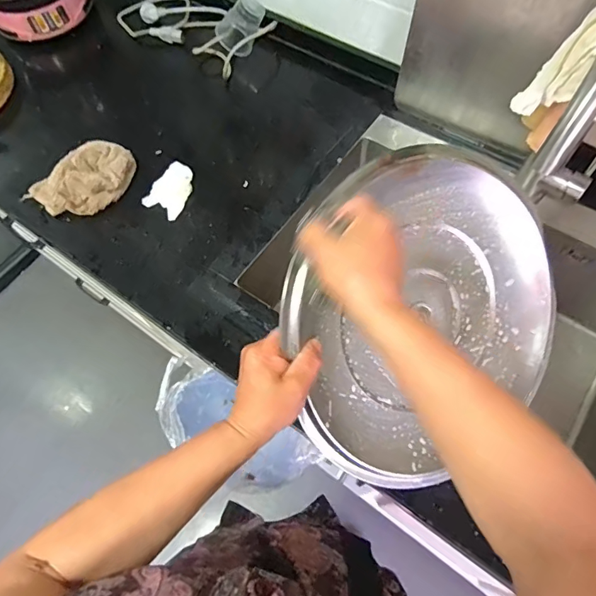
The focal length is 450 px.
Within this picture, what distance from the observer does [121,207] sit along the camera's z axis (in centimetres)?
71.3

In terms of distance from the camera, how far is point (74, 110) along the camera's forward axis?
1.017 meters

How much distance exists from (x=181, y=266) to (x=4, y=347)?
1095 mm

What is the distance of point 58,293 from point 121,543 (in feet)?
4.184

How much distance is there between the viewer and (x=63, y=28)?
87.1cm

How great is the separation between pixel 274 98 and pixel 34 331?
43.54 inches

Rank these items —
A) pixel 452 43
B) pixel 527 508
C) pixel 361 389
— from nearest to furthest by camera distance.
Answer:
pixel 527 508, pixel 361 389, pixel 452 43

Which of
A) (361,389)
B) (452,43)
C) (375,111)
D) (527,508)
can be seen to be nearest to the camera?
(527,508)

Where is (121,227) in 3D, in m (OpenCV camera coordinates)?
(-0.276, -0.110, 0.699)

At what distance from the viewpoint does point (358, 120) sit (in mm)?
770

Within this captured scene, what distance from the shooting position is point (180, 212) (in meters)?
0.705

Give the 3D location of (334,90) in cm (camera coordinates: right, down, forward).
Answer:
(6.6, -37.9, 81.6)

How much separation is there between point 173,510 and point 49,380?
1.315 meters

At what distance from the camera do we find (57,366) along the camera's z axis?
4.784 ft

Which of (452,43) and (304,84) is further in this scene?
(304,84)

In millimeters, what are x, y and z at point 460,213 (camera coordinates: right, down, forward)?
(172, -89, 472)

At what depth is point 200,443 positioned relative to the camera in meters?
0.369

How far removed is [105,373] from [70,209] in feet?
2.900

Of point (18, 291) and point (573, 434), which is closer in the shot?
point (573, 434)

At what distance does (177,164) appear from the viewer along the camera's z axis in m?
0.720

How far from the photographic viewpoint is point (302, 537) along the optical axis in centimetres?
40.3

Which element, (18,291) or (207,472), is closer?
(207,472)

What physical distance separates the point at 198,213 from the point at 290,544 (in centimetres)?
49.0
